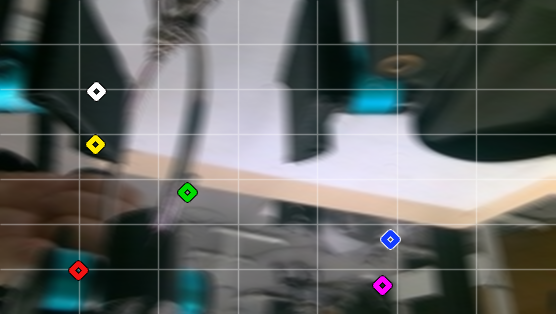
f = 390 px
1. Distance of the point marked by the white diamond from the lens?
About 0.09m.
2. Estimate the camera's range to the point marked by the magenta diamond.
About 3.70m.
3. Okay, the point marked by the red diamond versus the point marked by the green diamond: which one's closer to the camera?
The point marked by the red diamond.
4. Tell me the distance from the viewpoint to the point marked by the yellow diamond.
About 0.09m.
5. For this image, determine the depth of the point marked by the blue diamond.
About 2.42m.
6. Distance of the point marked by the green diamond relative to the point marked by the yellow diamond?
About 2.15m.
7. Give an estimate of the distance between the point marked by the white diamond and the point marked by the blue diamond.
About 2.49m.
